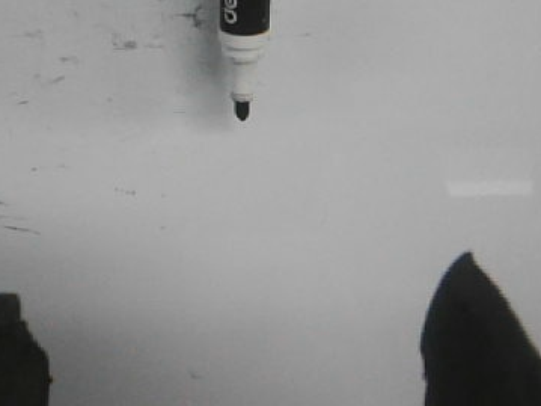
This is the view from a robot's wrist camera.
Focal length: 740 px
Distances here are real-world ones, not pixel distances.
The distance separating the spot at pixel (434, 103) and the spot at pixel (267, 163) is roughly 60 millimetres.
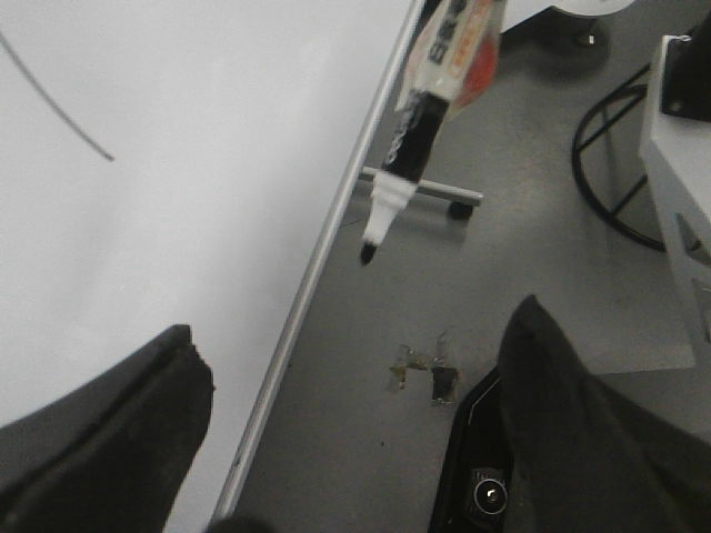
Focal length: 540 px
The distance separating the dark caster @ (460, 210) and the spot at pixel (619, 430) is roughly 1221 millimetres.
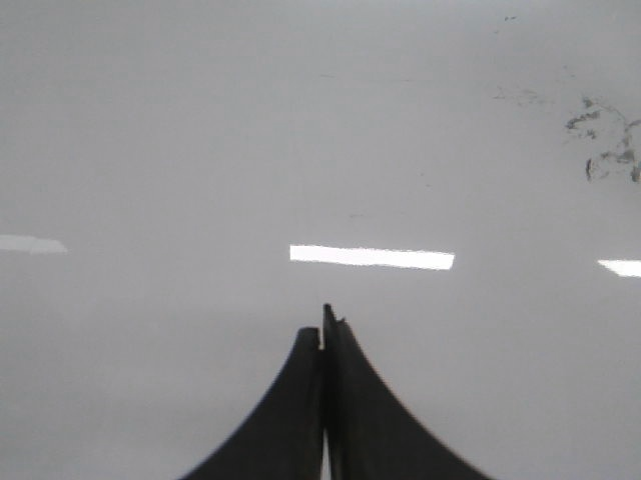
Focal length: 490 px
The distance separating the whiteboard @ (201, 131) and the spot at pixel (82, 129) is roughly 84 millimetres.
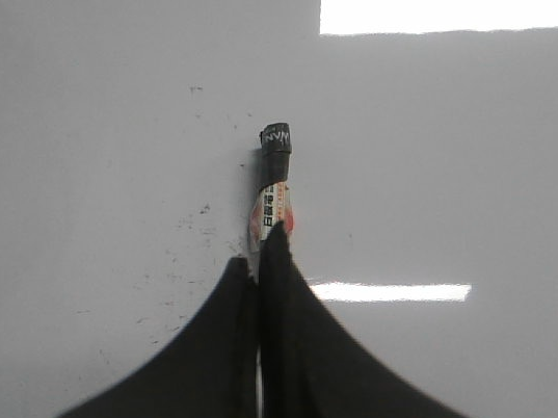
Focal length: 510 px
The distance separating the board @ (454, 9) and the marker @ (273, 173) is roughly 212 millimetres.
